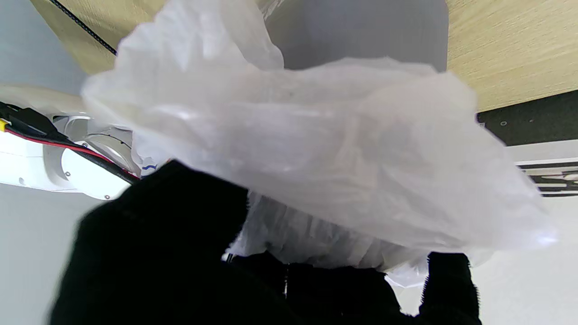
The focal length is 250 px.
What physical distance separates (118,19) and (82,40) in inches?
7.24

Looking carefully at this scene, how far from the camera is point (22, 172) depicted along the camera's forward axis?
0.851ft

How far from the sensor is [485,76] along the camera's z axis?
347 millimetres

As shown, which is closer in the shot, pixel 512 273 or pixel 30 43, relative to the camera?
pixel 512 273

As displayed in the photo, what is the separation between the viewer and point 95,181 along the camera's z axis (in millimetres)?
270

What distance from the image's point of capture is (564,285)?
0.851 feet

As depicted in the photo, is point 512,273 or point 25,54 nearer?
point 512,273

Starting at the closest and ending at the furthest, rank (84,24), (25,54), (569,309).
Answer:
1. (569,309)
2. (84,24)
3. (25,54)

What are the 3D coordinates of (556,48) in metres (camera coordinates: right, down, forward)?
(0.302, -0.133, 0.276)

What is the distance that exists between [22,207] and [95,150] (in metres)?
0.797

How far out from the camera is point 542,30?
0.850ft

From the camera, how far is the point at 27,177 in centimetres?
26.2

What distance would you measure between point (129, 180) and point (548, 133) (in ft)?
1.860

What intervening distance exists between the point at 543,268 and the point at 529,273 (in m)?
0.015

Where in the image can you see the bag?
[316, 158]

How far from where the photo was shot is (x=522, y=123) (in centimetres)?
38.3

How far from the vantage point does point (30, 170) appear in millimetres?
257

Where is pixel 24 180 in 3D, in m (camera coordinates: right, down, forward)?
(-0.296, 0.018, 0.266)
